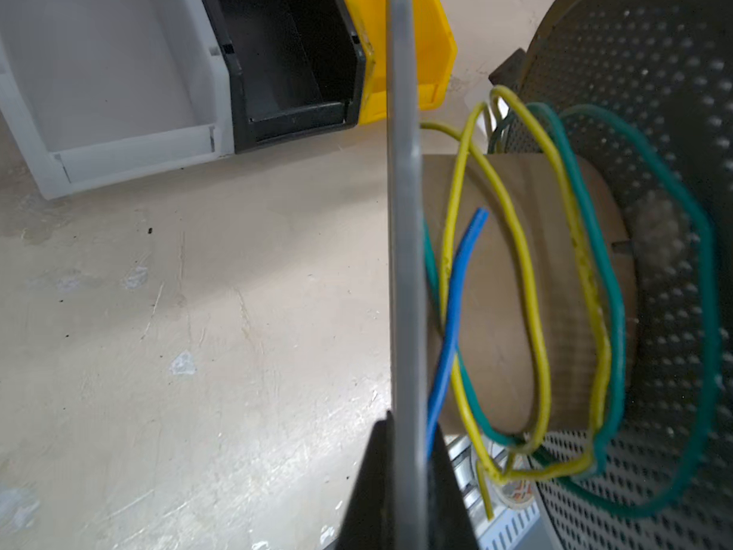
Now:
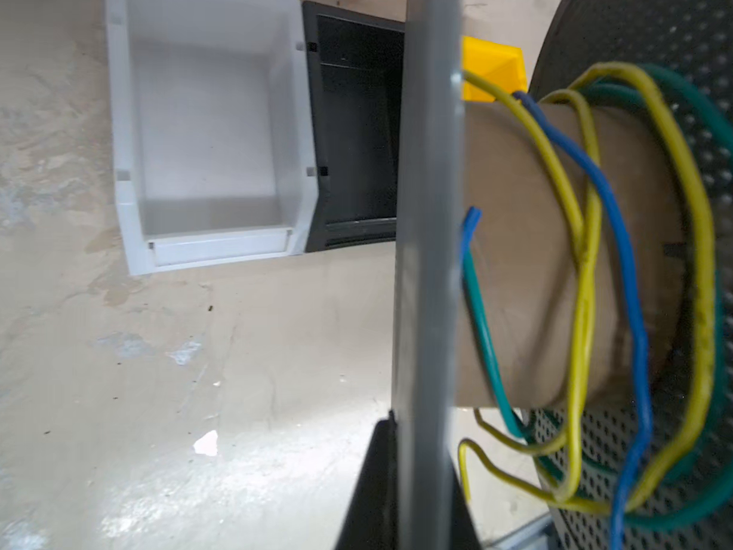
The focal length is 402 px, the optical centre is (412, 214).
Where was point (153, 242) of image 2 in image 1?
[59, 153]
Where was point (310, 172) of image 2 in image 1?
[214, 51]
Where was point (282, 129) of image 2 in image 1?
[175, 27]
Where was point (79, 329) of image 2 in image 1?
[4, 273]
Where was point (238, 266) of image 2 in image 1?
[168, 184]
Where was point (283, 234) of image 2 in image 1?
[206, 131]
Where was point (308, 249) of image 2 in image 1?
[238, 147]
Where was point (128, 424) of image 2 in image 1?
[90, 360]
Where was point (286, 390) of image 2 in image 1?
[254, 298]
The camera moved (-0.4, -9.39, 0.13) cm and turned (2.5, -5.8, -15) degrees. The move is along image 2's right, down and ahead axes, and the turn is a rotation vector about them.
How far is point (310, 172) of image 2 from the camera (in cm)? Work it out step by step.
Same point in image 1: (214, 51)
Lens distortion: small, but non-square pixels can throw off triangulation
Depth by eye ≈ 29.7 cm
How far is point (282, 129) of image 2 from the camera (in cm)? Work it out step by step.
Same point in image 1: (175, 27)
Lens distortion: small, but non-square pixels can throw off triangulation
Depth by eye ≈ 33.1 cm
